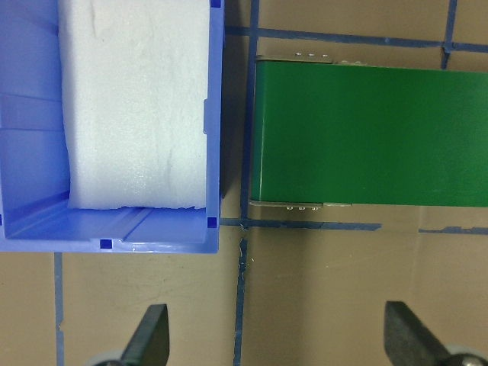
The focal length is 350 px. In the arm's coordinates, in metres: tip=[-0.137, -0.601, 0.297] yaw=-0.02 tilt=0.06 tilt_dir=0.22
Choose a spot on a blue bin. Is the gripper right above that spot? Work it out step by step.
Blue bin: pixel (38, 223)
Spot straight below the gripper: (244, 205)
Offset right in the picture ≈ -0.214 m
Offset up in the picture ≈ 0.003 m
Picture right, in the arm's axes = (cos(yaw), sin(yaw)) = (cos(-0.02), sin(-0.02)) = (1.000, -0.020)
Picture up, in the arm's axes = (-sin(yaw), cos(yaw)) = (0.020, 1.000)
Move = offset right × picture right + offset up × picture up = -0.214 × (1.000, -0.020) + 0.003 × (0.020, 1.000) = (-0.214, 0.007) m
Target = tip + move = (-0.137, -0.601) + (-0.214, 0.007) = (-0.351, -0.594) m
Distance to move = √((-0.214)² + 0.007²) = 0.214 m
Lined up (within 0.02 m)? 0.214 ≥ 0.02, so no
